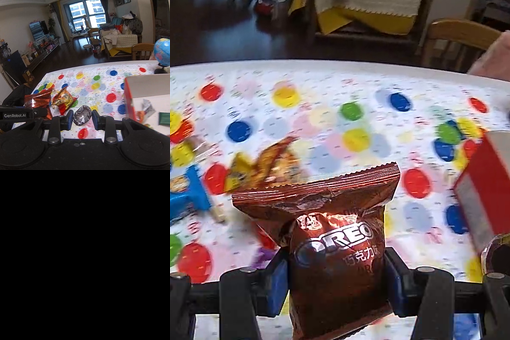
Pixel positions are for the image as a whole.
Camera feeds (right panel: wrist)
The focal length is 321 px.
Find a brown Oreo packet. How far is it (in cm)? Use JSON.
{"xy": [332, 248], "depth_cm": 12.9}
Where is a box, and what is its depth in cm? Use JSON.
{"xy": [481, 192], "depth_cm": 36.7}
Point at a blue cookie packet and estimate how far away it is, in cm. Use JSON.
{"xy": [176, 199], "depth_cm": 32.0}
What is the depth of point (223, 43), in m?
2.006
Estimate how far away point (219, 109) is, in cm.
47.2
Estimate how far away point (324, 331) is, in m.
0.131
